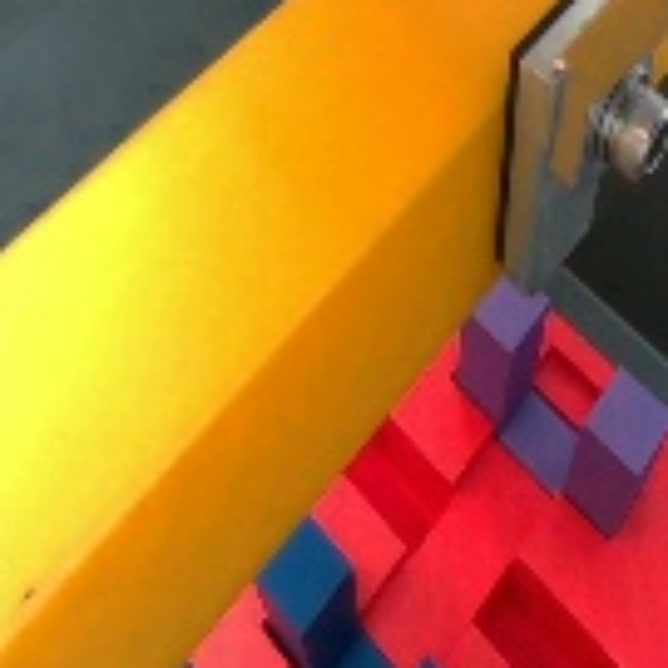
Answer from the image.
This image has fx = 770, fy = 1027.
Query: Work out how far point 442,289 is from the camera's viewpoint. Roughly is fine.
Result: 138mm
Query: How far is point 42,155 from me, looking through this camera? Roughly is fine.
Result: 542mm
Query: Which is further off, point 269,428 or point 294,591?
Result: Point 294,591
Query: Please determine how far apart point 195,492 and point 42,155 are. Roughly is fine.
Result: 480mm
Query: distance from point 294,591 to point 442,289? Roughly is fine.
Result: 198mm
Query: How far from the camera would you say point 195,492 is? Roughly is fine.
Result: 109mm
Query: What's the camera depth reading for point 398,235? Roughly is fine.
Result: 117mm
